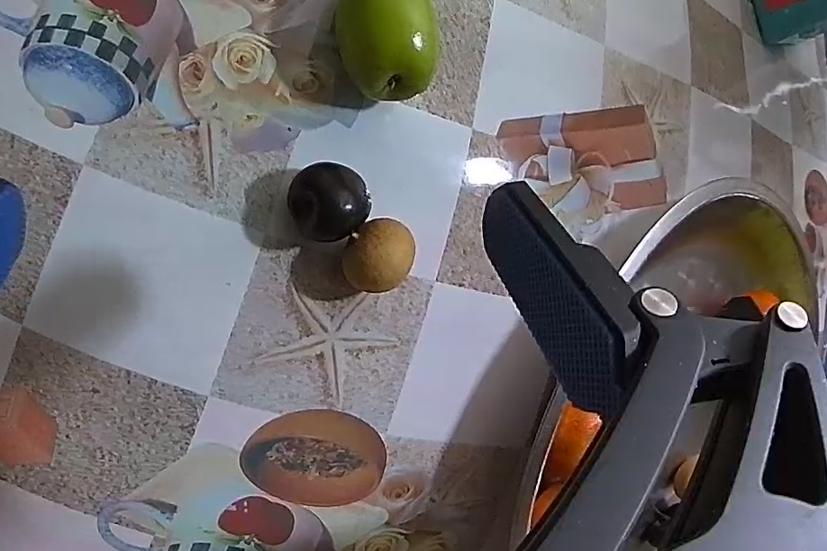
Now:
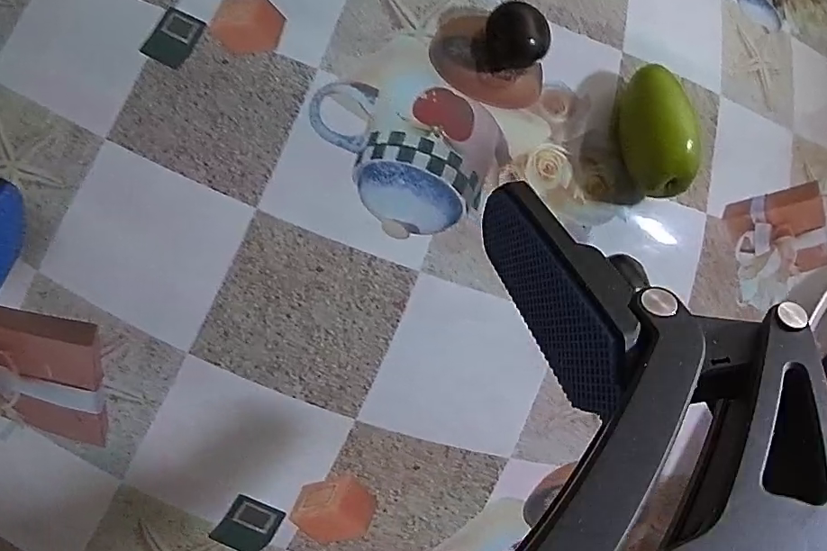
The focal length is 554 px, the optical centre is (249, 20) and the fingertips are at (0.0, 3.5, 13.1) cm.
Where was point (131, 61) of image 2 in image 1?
out of view
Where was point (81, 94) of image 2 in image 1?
out of view
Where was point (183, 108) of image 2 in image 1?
out of view
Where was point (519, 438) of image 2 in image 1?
[217, 374]
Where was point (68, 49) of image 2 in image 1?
out of view
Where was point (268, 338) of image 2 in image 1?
out of view
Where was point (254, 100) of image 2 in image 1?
out of view
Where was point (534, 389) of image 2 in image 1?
[230, 316]
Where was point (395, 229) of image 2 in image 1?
[58, 117]
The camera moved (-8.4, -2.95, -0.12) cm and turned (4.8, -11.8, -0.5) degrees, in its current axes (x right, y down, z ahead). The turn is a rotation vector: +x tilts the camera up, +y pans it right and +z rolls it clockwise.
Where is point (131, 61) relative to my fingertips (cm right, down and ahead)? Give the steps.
Match in image 1: out of view, so can't triangulate
Depth by eye ≈ 23.0 cm
Right of the camera = (x - centre x) * depth / focal length = (131 - 249) * 23.0 / 554 = -4.9 cm
Down from the camera = (y - centre y) * depth / focal length = (61 - 20) * 23.0 / 554 = 1.7 cm
From the fingertips = (right, down, depth) - fingertips = (-4.9, 1.7, 23.0) - (0.0, 3.5, 13.1) = (-4.9, -1.8, 9.9) cm
Between the fingers? no
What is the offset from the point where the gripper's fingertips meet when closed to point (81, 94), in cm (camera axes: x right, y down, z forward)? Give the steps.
Match in image 1: out of view, so can't triangulate
Depth by eye ≈ 22.4 cm
Right of the camera ≈ -7.1 cm
Down from the camera ≈ 3.2 cm
From the fingertips = (right, down, depth) - fingertips = (-7.1, 3.2, 22.4) - (0.0, 3.5, 13.1) = (-7.1, -0.3, 9.3) cm
Between the fingers? no
